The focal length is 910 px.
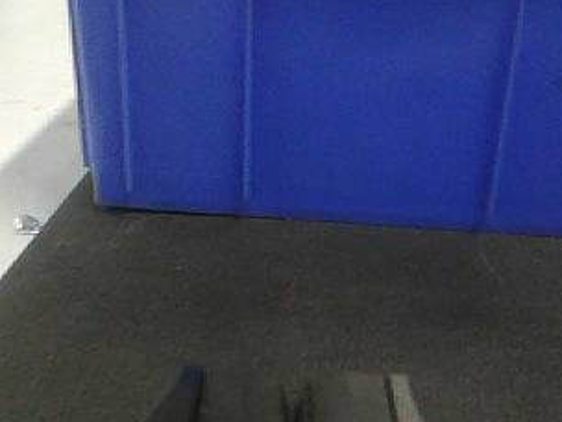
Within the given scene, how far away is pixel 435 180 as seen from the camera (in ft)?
1.654

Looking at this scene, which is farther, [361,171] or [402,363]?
[361,171]

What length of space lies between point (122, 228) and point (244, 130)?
0.086 metres

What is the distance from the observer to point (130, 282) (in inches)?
17.63

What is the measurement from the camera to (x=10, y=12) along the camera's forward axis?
1034 mm

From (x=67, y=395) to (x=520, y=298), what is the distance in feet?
0.725

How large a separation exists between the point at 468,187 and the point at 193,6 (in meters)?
0.178

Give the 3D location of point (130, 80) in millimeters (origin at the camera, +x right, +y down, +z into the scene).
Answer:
(-80, -70, 490)

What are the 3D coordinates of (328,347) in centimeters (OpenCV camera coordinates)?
(2.1, 6.0, 40.0)

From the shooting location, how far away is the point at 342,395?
10.8 centimetres

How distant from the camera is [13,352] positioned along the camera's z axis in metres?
0.386

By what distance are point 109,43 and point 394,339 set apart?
0.708 feet

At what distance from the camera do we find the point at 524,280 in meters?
0.465

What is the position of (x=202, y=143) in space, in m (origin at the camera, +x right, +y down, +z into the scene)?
(-0.043, -0.037, 0.503)

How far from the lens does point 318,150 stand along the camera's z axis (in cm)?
50.1

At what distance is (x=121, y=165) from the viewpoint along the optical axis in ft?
1.687

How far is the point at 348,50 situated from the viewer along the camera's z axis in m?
0.475

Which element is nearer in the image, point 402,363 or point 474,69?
point 402,363

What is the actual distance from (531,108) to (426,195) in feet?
0.237

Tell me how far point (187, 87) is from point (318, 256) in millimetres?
114
